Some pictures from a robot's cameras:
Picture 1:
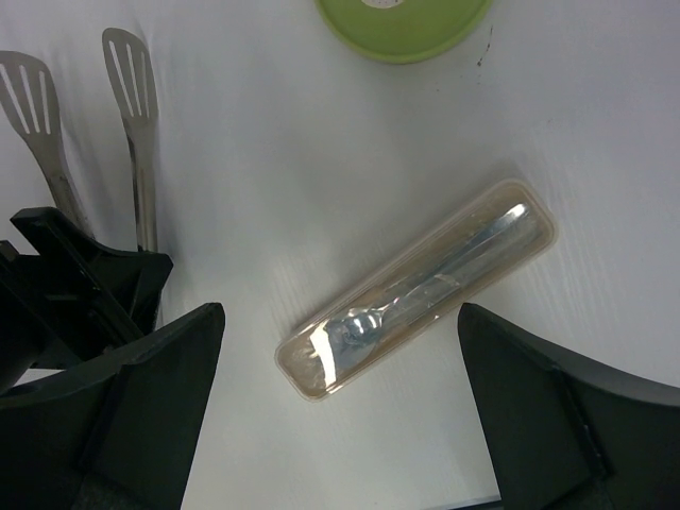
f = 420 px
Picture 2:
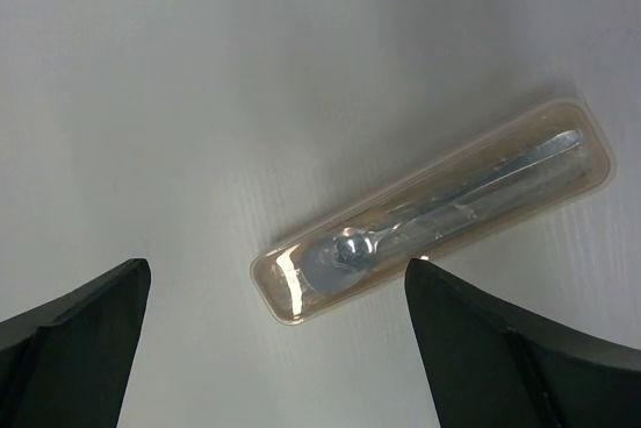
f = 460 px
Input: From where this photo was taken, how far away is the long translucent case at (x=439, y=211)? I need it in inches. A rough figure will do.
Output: 10 inches
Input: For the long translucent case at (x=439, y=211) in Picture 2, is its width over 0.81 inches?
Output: Yes
